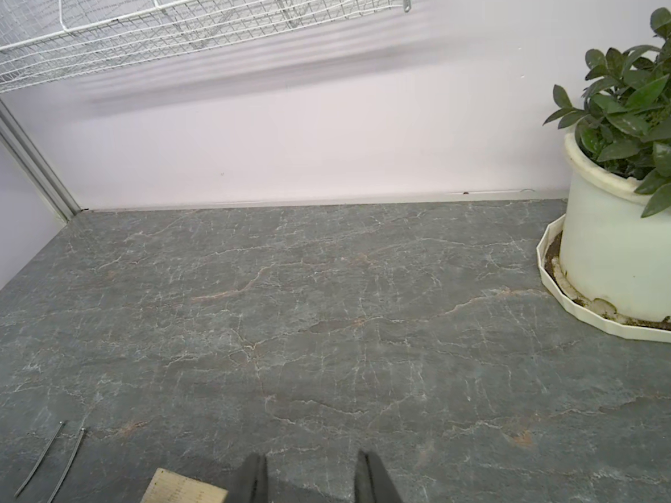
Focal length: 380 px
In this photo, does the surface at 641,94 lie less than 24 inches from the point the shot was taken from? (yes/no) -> Yes
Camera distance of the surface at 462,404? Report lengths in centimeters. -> Roughly 35.1 centimeters
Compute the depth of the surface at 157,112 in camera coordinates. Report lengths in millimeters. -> Roughly 615 millimeters
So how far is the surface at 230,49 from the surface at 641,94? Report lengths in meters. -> Roughly 0.466 meters
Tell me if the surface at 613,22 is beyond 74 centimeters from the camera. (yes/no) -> No
